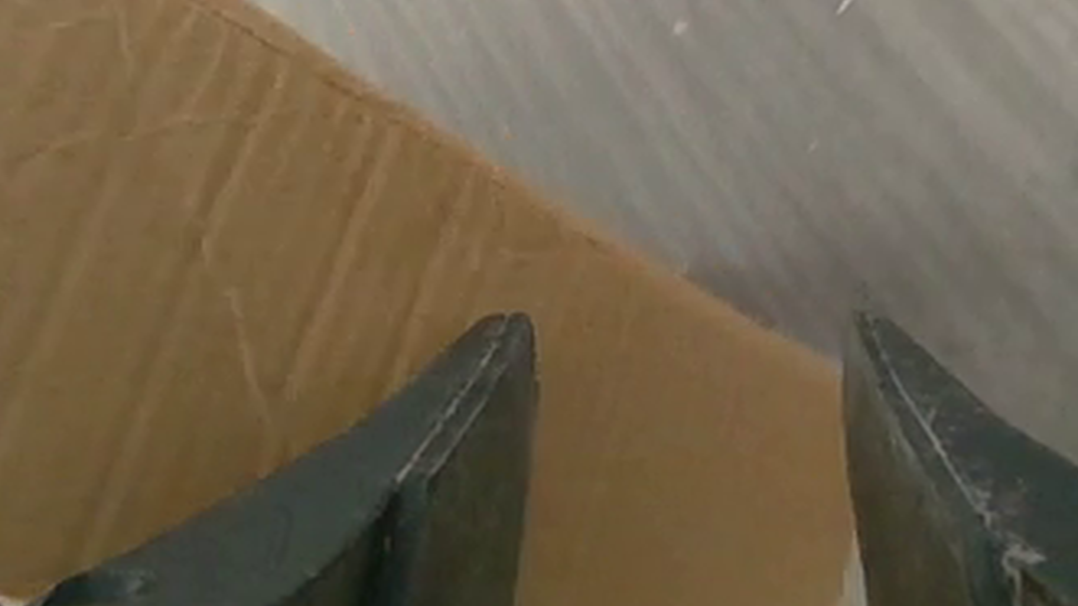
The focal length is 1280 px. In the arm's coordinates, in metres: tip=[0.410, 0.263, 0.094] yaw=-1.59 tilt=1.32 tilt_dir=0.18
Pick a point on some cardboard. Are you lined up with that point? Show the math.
Cardboard: pixel (50, 245)
Where the gripper would land, going straight down: (976, 434)
Gap right in the picture: about -0.026 m
Gap up in the picture: about 0.000 m
Picture right, in the arm's axes = (cos(yaw), sin(yaw)) = (cos(-1.59), sin(-1.59)) = (-0.019, -1.000)
Picture up, in the arm's axes = (-sin(yaw), cos(yaw)) = (1.000, -0.019)
Move = gap right * picture right + gap up * picture up = -0.026 * (-0.019, -1.000) + 0.000 * (1.000, -0.019) = (0.000, 0.026) m
Goal = tip + move = (0.410, 0.263) + (0.000, 0.026) = (0.410, 0.289) m
Length of the move = sqrt(0.000^2 + 0.026^2) = 0.026 m
Lined up (within 0.02 m)? 0.026 >= 0.02, so no
